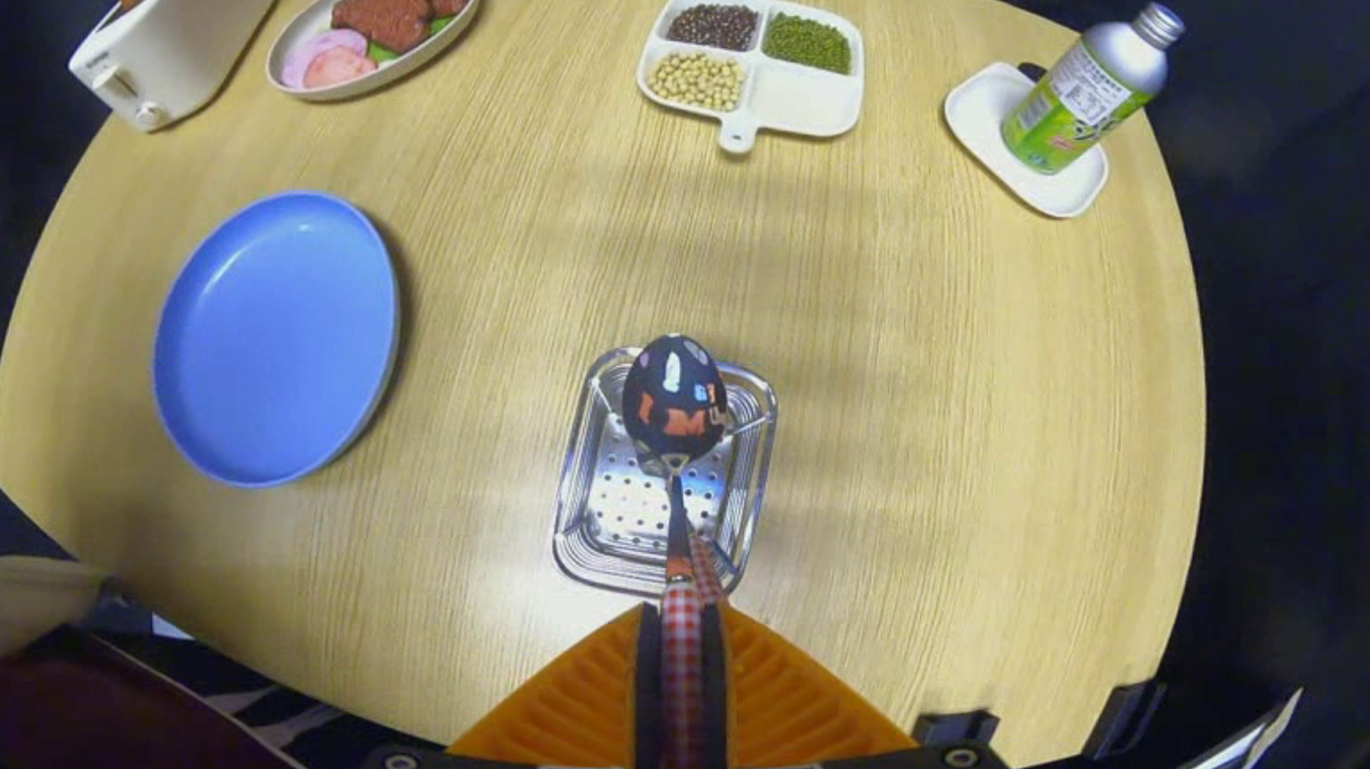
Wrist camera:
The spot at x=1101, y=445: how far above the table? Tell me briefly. Its height is 0.000 meters.
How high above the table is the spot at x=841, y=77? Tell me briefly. Its height is 0.020 meters.
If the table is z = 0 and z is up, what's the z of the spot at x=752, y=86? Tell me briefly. Its height is 0.018 meters.
